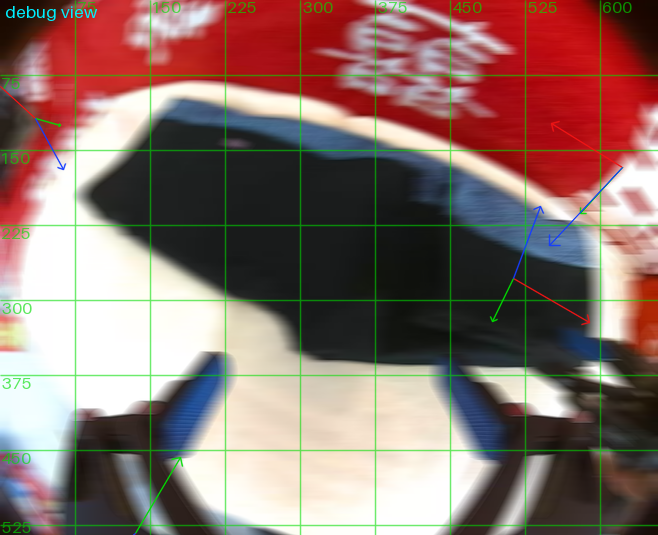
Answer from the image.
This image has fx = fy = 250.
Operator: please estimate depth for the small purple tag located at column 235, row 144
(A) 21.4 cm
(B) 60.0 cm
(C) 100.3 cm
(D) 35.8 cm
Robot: (A)
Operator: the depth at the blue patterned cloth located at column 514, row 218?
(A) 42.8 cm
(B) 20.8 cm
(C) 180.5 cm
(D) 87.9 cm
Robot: (B)
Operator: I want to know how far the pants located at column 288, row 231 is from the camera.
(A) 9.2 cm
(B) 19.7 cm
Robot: (B)
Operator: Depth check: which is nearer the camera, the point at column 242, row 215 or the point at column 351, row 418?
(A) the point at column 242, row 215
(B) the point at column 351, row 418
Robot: (B)
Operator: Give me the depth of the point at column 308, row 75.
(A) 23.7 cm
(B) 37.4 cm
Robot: (A)
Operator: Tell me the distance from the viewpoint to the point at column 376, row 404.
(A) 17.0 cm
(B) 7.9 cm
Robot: (A)
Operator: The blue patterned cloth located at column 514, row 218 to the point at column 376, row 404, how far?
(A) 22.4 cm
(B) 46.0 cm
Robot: (A)
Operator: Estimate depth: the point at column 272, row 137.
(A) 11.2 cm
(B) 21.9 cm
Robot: (B)
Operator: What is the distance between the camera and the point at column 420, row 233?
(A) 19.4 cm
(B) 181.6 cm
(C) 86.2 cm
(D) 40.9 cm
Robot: (A)
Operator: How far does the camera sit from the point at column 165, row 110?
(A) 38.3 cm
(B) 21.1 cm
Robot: (B)
